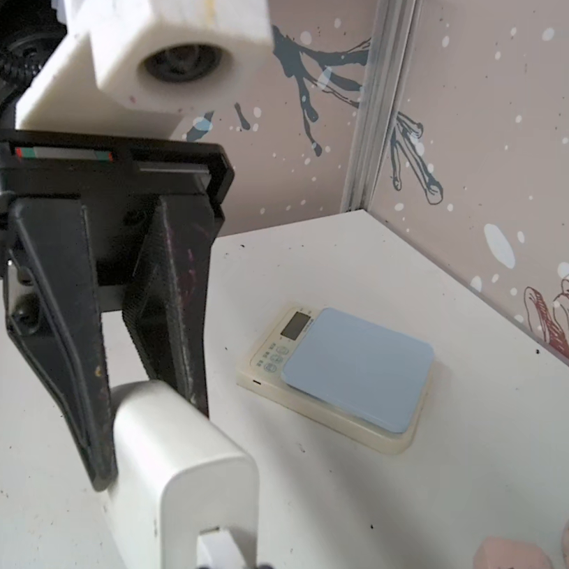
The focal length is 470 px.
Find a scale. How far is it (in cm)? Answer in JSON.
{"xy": [331, 365], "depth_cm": 47.0}
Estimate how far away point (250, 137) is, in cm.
72.5
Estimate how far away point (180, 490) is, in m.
0.105
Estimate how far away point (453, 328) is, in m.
0.572
